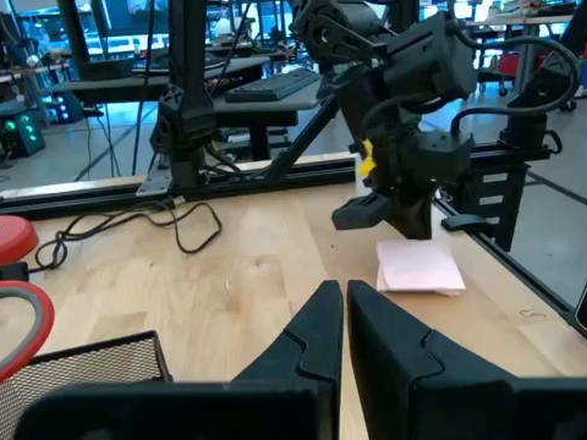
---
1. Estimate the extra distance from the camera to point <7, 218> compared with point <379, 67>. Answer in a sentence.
Taking point <379, 67> as the reference, point <7, 218> is farther away by 21.7 centimetres.
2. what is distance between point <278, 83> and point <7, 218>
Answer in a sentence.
The estimated distance from point <7, 218> to point <278, 83> is 78.9 centimetres.
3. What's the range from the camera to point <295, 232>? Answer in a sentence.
Point <295, 232> has a depth from the camera of 52.4 centimetres.
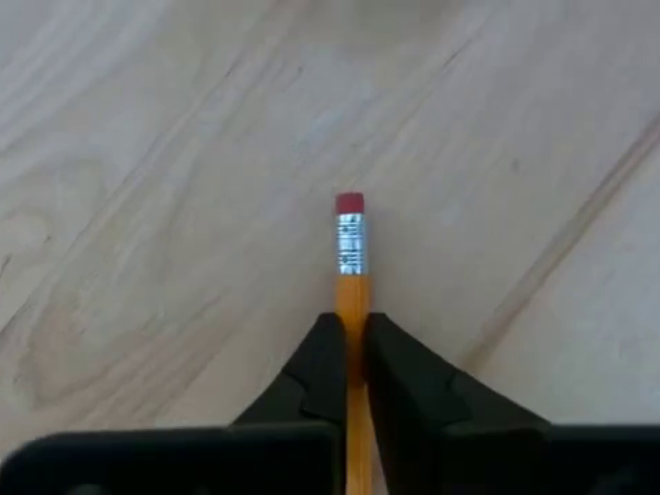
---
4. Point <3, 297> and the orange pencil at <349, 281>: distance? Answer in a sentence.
The orange pencil at <349, 281> lies at a distance from point <3, 297> of about 8.6 centimetres.
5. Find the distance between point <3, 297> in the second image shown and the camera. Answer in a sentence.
The estimated depth of point <3, 297> in the second image shown from the camera is 10.7 centimetres.
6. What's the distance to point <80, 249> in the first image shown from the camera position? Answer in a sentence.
The distance between the camera and point <80, 249> in the first image shown comes out to 53.1 centimetres.
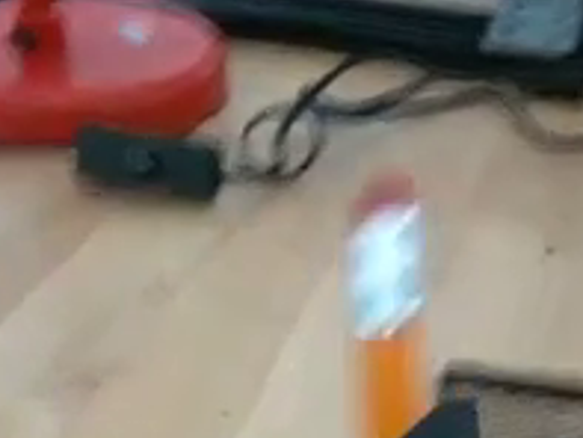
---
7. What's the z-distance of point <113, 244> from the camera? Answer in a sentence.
Point <113, 244> lies at roughly 39.4 centimetres from the camera.
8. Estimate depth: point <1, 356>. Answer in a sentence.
The distance from the camera to point <1, 356> is 33.2 centimetres.
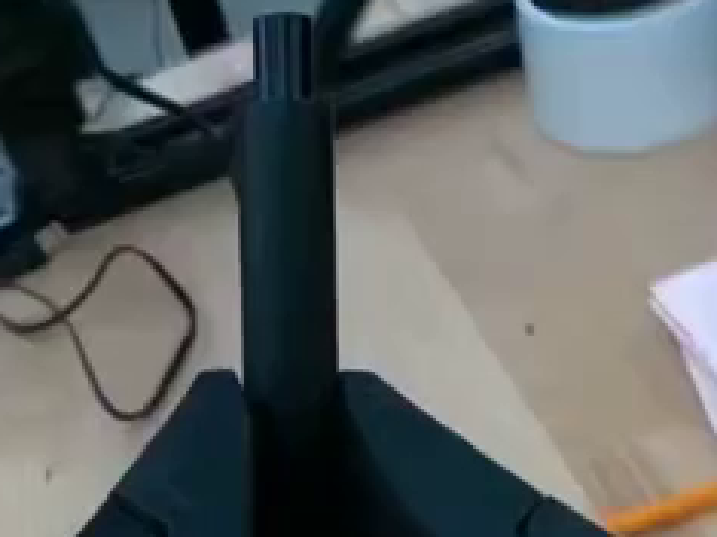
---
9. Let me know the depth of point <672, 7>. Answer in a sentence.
Measured from the camera, point <672, 7> is 47.8 centimetres away.
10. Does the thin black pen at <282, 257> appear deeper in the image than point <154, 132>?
no
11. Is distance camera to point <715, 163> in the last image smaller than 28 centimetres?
no
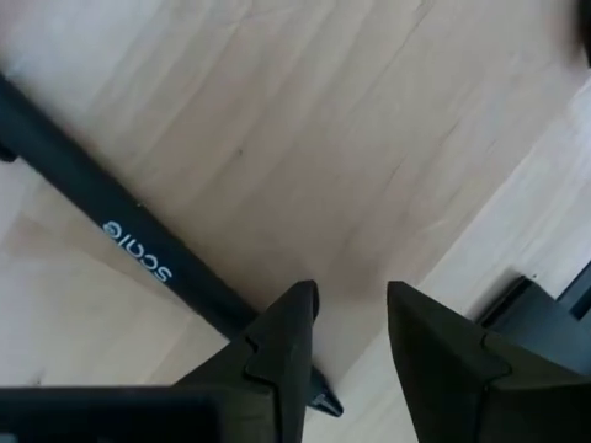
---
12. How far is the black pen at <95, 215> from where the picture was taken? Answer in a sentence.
Looking through the camera, the black pen at <95, 215> is about 8.8 centimetres away.
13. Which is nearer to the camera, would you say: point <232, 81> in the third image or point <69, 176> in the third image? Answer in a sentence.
Comparing how far point <232, 81> in the third image and point <69, 176> in the third image are from the camera, the nearer is point <69, 176> in the third image.
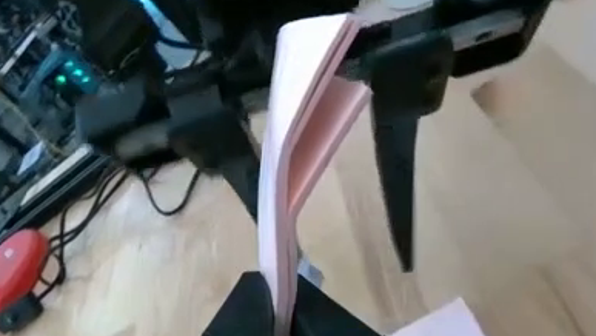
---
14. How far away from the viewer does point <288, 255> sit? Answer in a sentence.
The z-distance from the camera to point <288, 255> is 9.2 centimetres.
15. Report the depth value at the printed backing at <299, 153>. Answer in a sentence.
The printed backing at <299, 153> is at a depth of 9.8 centimetres.
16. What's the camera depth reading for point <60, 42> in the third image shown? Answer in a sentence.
Point <60, 42> in the third image shown has a depth from the camera of 49.5 centimetres.
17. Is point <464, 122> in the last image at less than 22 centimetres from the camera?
no
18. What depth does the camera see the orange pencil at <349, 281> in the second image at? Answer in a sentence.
The depth of the orange pencil at <349, 281> in the second image is 10.1 centimetres.
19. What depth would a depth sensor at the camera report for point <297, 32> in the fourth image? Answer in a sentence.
Along the camera's viewing axis, point <297, 32> in the fourth image is 10.7 centimetres out.
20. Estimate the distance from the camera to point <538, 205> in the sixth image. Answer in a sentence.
Point <538, 205> in the sixth image appears at a camera distance of 24.2 centimetres.
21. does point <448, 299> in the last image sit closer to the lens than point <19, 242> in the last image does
yes
